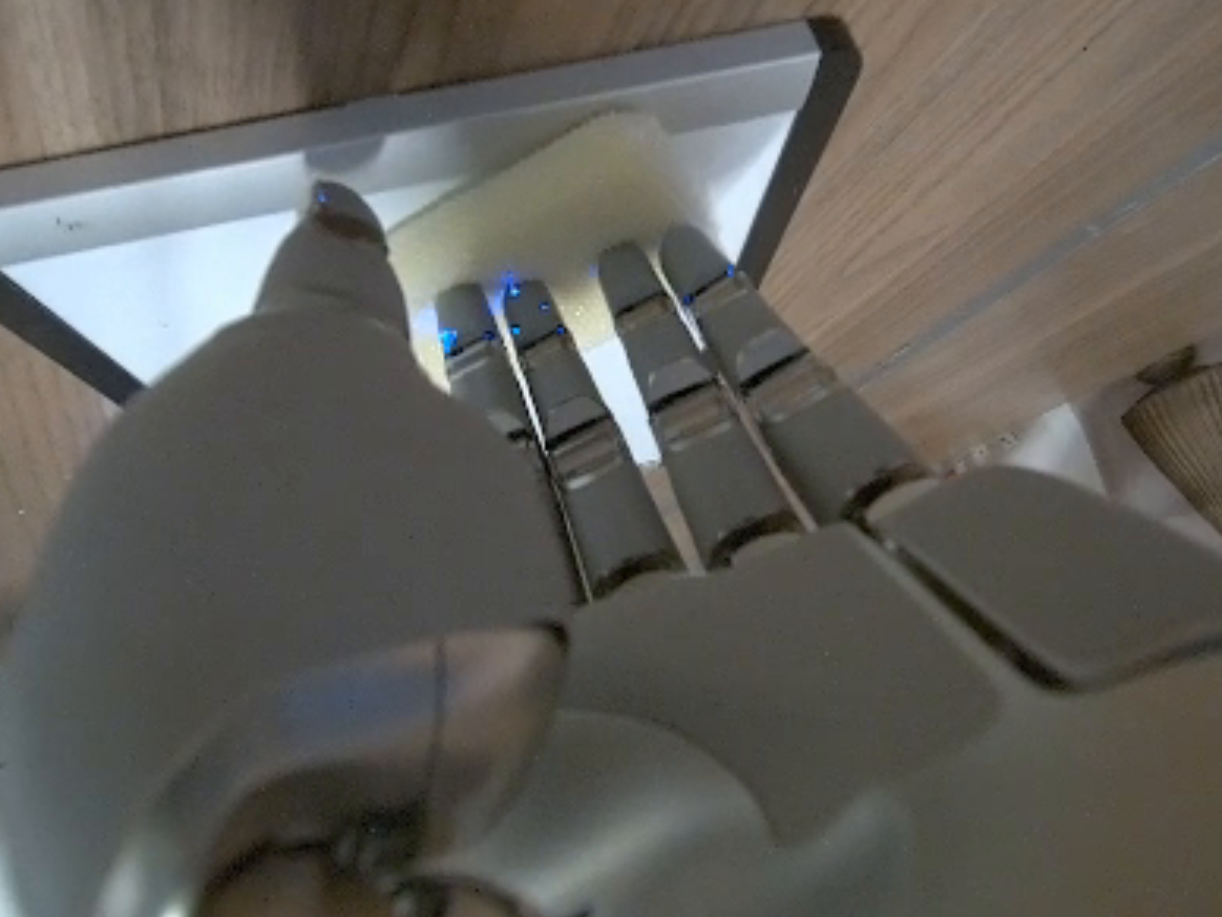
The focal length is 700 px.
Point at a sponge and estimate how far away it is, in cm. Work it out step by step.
Position in the image: (596, 190)
Opposite edges: (511, 168), (600, 338)
Size in pixels = √((600 − 511)² + (338 − 168)²) = 192 px
Actual size ≈ 3.9 cm
Depth = focal length × actual size / size in pixels = 700 × 3.9 / 192 = 14.2 cm
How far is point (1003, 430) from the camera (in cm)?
55.3
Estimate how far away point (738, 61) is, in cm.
15.5
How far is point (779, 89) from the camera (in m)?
0.164
